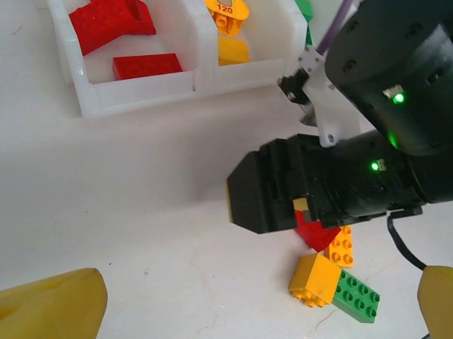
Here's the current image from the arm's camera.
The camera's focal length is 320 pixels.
sideways move to the green brick at (x=354, y=298) (cm; positive means right) ... 9.8
the orange-yellow block at (x=316, y=274) L/R of the fingertips ... right
gripper advance to level with the orange-yellow block at (x=316, y=274) (cm) ... 15.7
the green brick at (x=354, y=298) ahead of fingertips along the gripper's pointing direction (cm) ... 16.3
Cam-frame end effector up/down to face the green brick at (x=354, y=298) ... down
